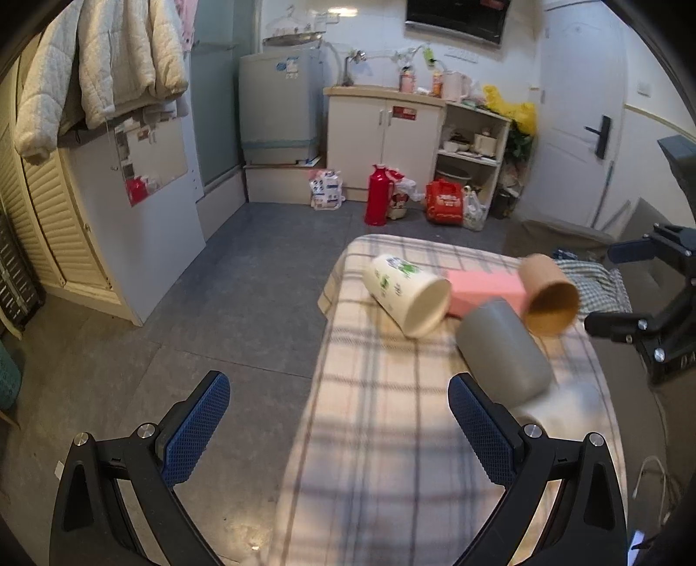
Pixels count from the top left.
> what depth is the plaid-covered table at x=383, y=436 at
[cm]
20.2 centimetres
> Camera-to-red thermos at x=376, y=196 range in cm?
141.7 centimetres
> Depth reading at point x=296, y=78 in cm?
115.2 centimetres
> What's the 3D distance the washing machine at x=281, y=113 to the pink cup at x=483, y=290 in cm?
161.8 centimetres
> How far away from the viewer does the brown paper cup at x=550, y=301 sit in cm?
30.4 centimetres
> Depth to the pink cup at x=483, y=290, please. [cm]
26.5 centimetres
> I'd like the distance from the camera to the white cabinet at x=383, y=135. [cm]
143.5 centimetres
